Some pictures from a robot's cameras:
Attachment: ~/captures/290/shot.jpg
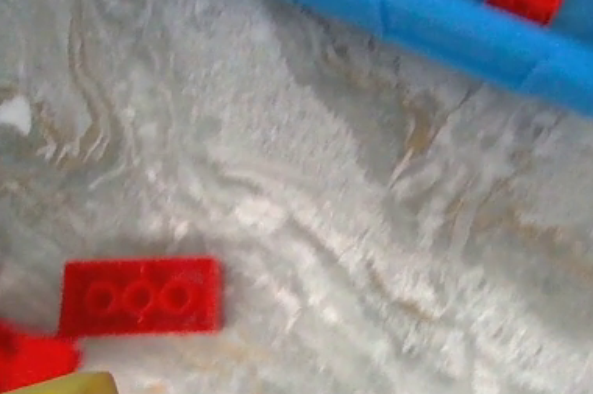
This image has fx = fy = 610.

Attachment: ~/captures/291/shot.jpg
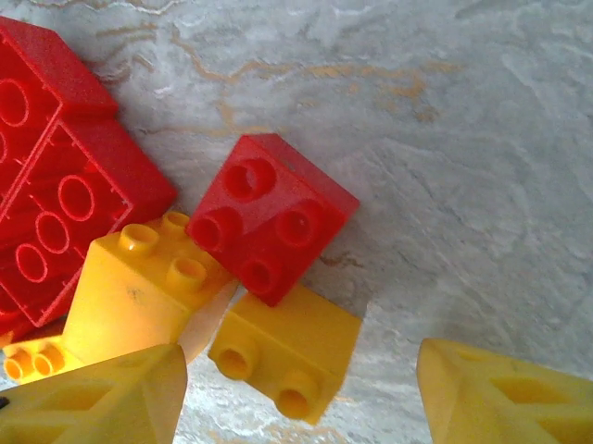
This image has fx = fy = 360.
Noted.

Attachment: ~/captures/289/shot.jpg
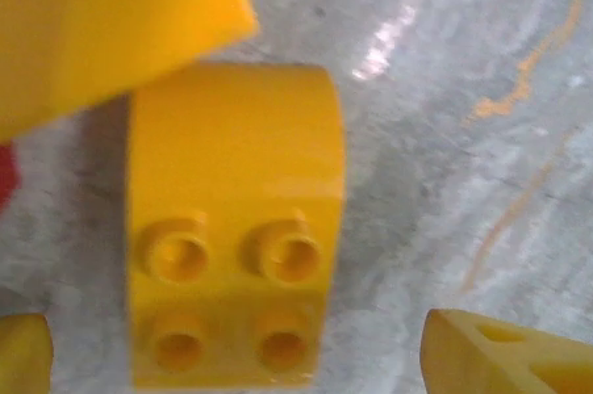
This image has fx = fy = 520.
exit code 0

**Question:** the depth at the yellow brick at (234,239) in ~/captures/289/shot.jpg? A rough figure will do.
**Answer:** Roughly 8 cm.

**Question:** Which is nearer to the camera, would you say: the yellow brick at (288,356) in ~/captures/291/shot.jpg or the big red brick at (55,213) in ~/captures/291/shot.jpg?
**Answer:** That would be the yellow brick.

